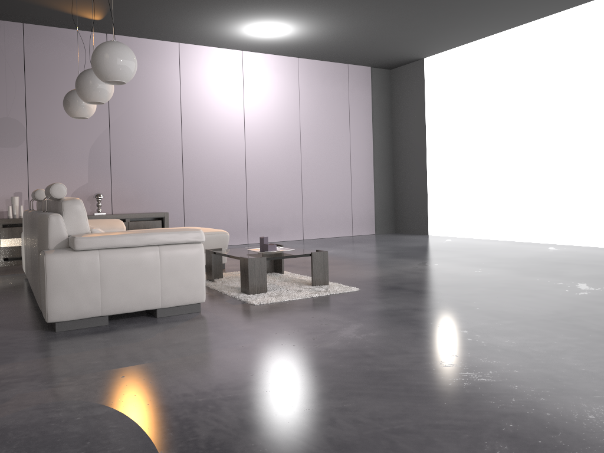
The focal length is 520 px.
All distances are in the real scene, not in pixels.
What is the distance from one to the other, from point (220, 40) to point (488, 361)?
640 cm

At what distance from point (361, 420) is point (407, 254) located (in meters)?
4.62

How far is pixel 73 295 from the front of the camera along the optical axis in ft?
9.68

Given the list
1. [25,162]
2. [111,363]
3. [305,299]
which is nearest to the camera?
[111,363]

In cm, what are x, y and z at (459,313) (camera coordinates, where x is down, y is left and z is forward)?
(67, -94, 312)

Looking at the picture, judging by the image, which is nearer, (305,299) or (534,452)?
(534,452)

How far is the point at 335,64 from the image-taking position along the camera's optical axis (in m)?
8.96

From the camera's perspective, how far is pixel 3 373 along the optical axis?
225cm

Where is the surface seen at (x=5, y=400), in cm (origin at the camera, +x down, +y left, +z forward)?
(74, 110, 194)

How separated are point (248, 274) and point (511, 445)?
2543 millimetres

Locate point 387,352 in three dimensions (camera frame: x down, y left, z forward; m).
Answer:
(0.70, -0.39, 2.40)

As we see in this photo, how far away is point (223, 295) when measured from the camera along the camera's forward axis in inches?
153

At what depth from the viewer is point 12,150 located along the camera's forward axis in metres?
6.51

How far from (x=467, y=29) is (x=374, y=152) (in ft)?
9.11

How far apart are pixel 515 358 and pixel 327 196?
21.8 feet

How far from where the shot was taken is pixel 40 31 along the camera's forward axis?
21.9 feet

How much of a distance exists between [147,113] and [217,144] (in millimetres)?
1111

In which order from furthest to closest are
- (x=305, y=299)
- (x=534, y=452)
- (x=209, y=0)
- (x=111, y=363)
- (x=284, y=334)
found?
1. (x=209, y=0)
2. (x=305, y=299)
3. (x=284, y=334)
4. (x=111, y=363)
5. (x=534, y=452)

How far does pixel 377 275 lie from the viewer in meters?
4.68

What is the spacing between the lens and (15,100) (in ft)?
21.4

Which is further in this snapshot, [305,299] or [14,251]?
[14,251]

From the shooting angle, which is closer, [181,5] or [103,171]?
[181,5]

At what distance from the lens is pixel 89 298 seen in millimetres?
2994
